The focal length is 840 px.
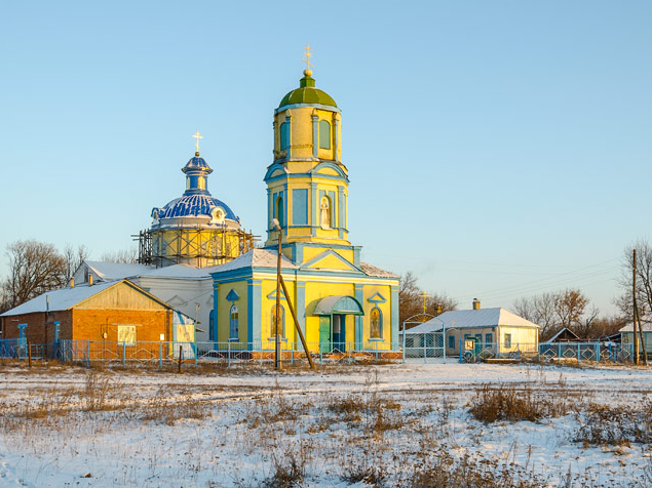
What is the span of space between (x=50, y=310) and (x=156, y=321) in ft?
16.9

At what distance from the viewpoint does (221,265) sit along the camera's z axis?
50.7m

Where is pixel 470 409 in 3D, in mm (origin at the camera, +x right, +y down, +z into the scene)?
(2707, 3101, 15667)

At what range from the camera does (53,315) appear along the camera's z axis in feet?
134

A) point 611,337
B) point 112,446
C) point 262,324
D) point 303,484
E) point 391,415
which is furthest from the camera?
point 611,337

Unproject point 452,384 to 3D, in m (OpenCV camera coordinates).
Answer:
(3.81, 4.26, 25.28)

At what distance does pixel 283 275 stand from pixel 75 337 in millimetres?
10678

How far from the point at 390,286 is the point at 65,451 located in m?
35.4

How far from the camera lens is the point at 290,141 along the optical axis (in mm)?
45558

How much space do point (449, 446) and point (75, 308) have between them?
29401 millimetres

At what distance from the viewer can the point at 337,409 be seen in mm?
16515

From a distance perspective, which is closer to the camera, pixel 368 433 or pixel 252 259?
pixel 368 433

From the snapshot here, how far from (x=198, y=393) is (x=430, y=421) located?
26.7 feet

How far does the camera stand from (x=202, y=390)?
22514mm

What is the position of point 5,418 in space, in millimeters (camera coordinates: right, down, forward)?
(-5900, 3226, 15562)

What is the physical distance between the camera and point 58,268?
76.2 m

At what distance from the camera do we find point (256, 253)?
43.2 meters

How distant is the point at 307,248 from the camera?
4430 centimetres

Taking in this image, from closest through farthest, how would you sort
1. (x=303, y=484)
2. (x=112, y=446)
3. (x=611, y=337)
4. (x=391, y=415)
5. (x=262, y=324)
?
(x=303, y=484) → (x=112, y=446) → (x=391, y=415) → (x=262, y=324) → (x=611, y=337)

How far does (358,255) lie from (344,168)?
4.86 m

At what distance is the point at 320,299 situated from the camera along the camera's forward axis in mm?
44252

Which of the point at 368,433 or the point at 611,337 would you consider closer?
the point at 368,433

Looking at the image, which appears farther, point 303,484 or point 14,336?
point 14,336
